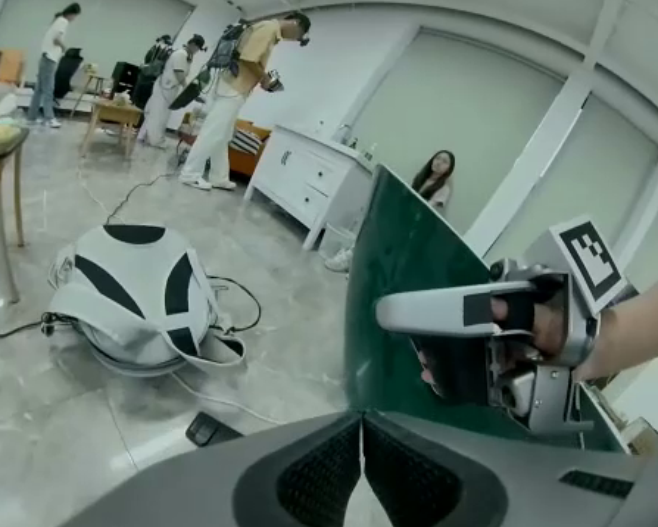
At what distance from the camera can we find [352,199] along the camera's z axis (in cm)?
178.3

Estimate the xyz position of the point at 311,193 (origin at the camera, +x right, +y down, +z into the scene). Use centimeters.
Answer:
(-14.1, -54.1, 172.8)

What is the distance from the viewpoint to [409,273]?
42.0 cm

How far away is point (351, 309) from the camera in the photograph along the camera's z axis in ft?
1.900

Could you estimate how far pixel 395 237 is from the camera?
0.443 meters

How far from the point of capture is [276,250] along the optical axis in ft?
4.867

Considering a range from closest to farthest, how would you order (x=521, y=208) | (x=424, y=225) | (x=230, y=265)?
(x=424, y=225), (x=230, y=265), (x=521, y=208)

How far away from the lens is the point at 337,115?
2.128m

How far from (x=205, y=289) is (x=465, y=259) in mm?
612

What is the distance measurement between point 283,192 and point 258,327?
1387mm

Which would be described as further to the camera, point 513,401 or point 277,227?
point 277,227

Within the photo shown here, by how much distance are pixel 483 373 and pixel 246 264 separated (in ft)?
3.820

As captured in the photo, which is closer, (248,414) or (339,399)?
(248,414)

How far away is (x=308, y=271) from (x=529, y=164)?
71.07 inches

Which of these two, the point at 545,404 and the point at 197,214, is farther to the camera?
the point at 197,214

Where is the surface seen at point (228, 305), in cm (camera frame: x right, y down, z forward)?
(-38.8, 15.2, 82.4)

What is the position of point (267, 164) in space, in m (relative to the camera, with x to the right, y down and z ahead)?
(-0.572, -0.915, 2.006)

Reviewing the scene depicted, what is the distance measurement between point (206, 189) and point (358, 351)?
2.040 metres

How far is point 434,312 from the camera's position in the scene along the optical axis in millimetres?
121

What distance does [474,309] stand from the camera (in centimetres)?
11.2

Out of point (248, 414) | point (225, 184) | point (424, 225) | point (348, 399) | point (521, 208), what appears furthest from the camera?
point (225, 184)

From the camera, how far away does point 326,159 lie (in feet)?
5.376

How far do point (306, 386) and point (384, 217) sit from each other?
0.561 metres
